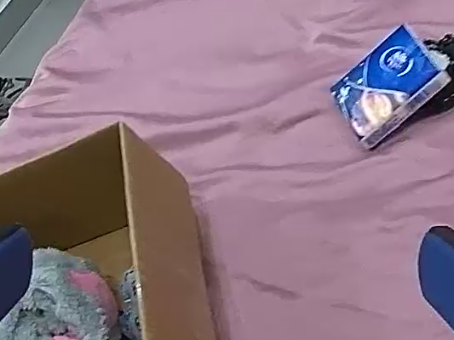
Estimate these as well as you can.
Question: Would cropping away the right half of this picture keep the grey plush toy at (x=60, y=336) in view?
Answer: yes

Question: If something struck the blue carton at (x=400, y=75) on its right as seen in the photo, would the blue carton at (x=400, y=75) move toward the edge or the middle of the frame?
Answer: the middle

Question: Where would the grey plush toy land, top or bottom, once the image is given a quarter-turn counterclockwise?
Answer: bottom

